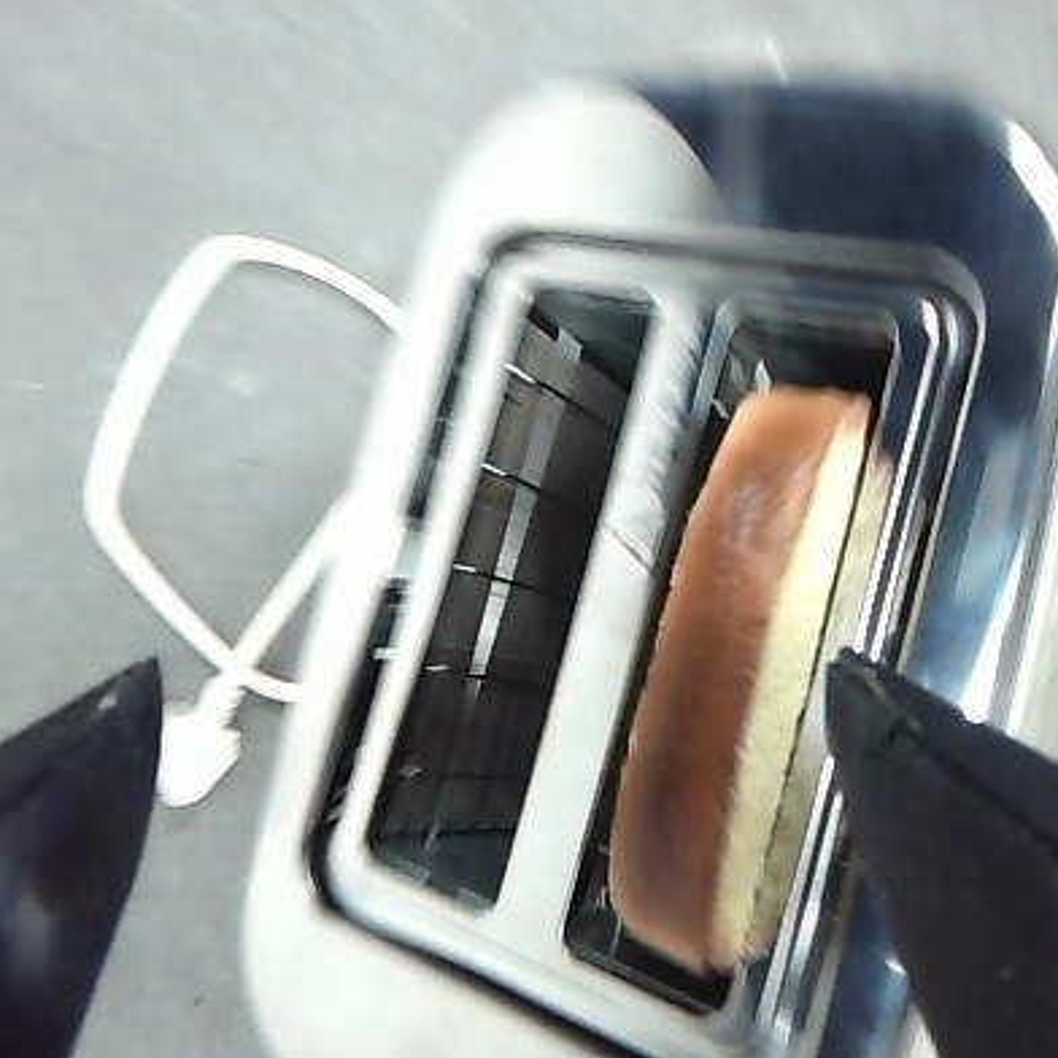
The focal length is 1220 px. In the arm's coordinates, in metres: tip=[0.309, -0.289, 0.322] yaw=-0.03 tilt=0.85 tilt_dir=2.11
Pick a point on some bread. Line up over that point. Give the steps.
Bread: pixel (746, 662)
Going straight down, the gripper lands at: (1017, 804)
Offset right in the image ~ -0.011 m
Offset up in the image ~ 0.019 m
Image right, in the arm's axes = (cos(yaw), sin(yaw)) = (cos(-0.03), sin(-0.03)) = (1.000, -0.030)
Image up, in the arm's axes = (-sin(yaw), cos(yaw)) = (0.030, 1.000)
Move = offset right * image right + offset up * image up = -0.011 * (1.000, -0.030) + 0.019 * (0.030, 1.000) = (-0.010, 0.019) m
New position = tip + move = (0.309, -0.289) + (-0.010, 0.019) = (0.299, -0.270) m
Length of the move = sqrt((-0.010)**2 + 0.019**2) = 0.021 m
Lined up to begin with (within 0.02 m)? 0.021 >= 0.02, so no
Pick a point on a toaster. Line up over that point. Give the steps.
Toaster: pixel (425, 527)
Going straight down, the gripper lands at: (1017, 804)
Offset right in the image ~ -0.094 m
Offset up in the image ~ 0.059 m
Image right, in the arm's axes = (cos(yaw), sin(yaw)) = (cos(-0.03), sin(-0.03)) = (1.000, -0.030)
Image up, in the arm's axes = (-sin(yaw), cos(yaw)) = (0.030, 1.000)
Move = offset right * image right + offset up * image up = -0.094 * (1.000, -0.030) + 0.059 * (0.030, 1.000) = (-0.092, 0.062) m
New position = tip + move = (0.309, -0.289) + (-0.092, 0.062) = (0.217, -0.227) m
Length of the move = sqrt((-0.092)**2 + 0.062**2) = 0.111 m
Lined up to begin with (within 0.02 m)? 0.111 >= 0.02, so no
